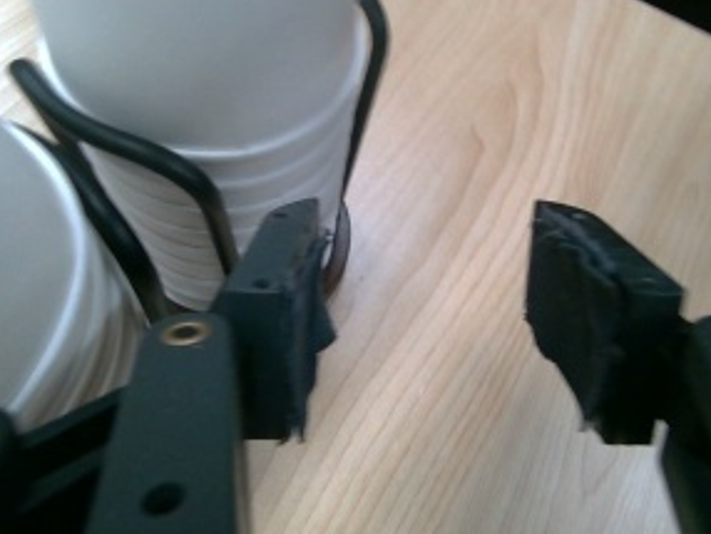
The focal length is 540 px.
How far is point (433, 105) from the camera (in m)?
0.324
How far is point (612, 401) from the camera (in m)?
0.079
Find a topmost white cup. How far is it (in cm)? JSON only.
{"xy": [200, 26], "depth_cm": 10.6}
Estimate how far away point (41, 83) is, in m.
0.126
